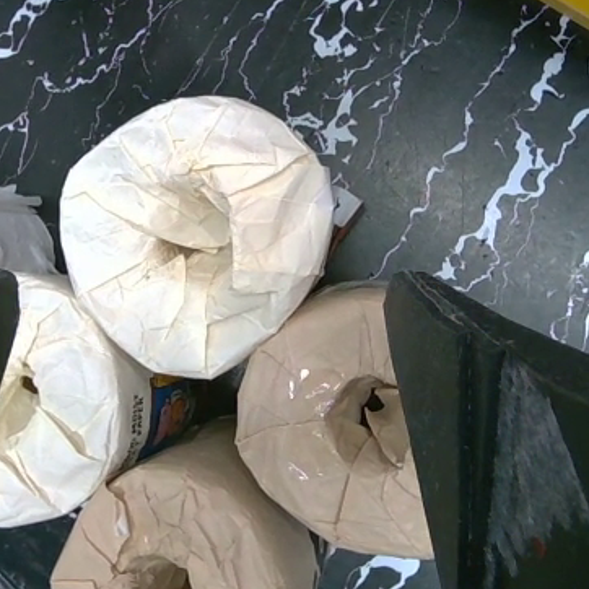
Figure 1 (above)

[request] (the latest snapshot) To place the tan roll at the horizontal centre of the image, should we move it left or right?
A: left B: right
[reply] B
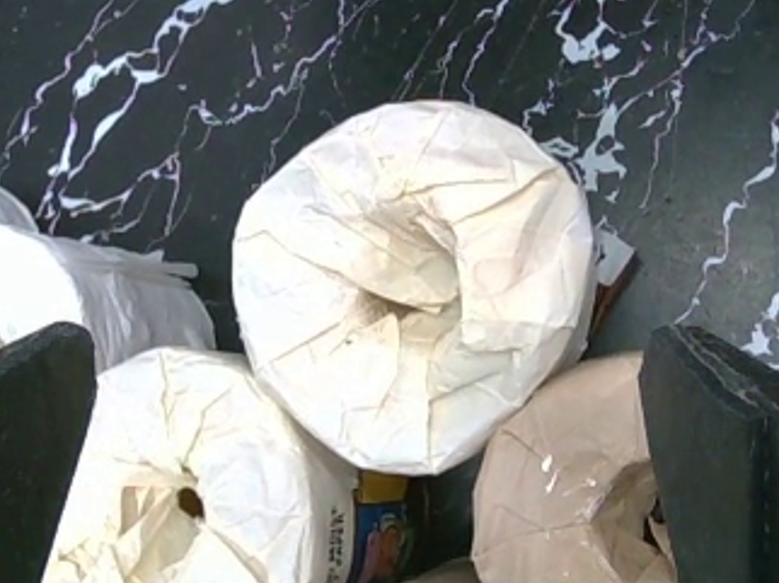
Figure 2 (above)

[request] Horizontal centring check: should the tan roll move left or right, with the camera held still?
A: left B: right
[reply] A
